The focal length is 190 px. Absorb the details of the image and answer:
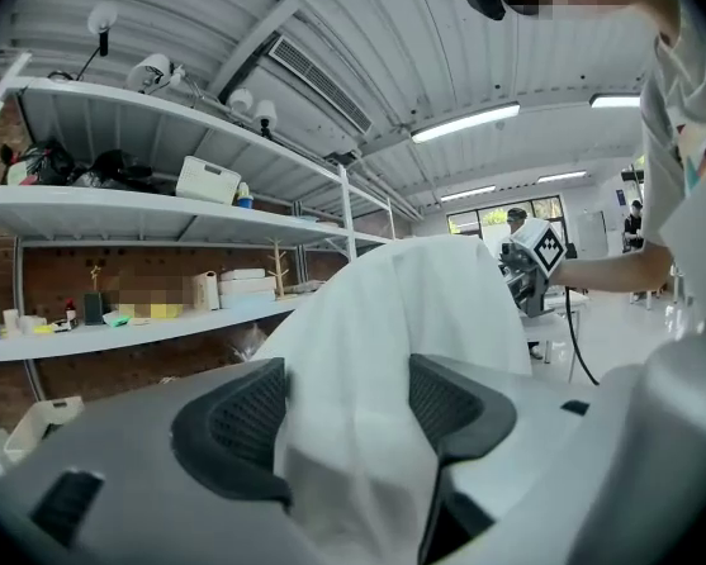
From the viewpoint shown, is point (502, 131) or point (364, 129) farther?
point (502, 131)

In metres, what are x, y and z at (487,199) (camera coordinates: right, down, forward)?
(3.565, -2.122, 4.176)

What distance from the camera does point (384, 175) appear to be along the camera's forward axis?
10.443 ft

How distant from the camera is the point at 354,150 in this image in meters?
1.945

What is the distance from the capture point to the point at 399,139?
1.936 metres

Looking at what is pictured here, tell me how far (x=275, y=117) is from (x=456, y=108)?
2061 mm

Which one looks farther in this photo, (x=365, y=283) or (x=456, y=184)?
(x=456, y=184)

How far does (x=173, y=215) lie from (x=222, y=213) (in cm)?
20.4

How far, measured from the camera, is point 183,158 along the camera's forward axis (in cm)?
68.9

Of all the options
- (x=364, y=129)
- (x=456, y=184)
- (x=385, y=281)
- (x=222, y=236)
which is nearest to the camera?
(x=385, y=281)

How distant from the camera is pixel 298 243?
1.575 meters

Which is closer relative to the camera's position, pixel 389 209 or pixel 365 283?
pixel 365 283

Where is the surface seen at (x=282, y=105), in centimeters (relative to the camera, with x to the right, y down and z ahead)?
(-56.3, -141.1, 110.6)

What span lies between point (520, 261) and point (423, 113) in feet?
7.967

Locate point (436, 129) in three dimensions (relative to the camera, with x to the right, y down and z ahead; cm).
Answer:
(86.6, -152.8, 150.5)

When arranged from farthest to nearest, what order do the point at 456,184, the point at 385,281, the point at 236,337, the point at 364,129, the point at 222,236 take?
the point at 456,184 > the point at 364,129 > the point at 222,236 > the point at 236,337 > the point at 385,281

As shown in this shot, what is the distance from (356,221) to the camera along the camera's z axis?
2.674 meters

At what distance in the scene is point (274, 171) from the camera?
105.9cm

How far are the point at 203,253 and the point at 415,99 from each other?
2.431 meters

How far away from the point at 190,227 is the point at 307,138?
151.4 cm

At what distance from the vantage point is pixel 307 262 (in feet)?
5.965

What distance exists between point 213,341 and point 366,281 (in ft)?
4.593

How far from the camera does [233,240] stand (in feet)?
3.612
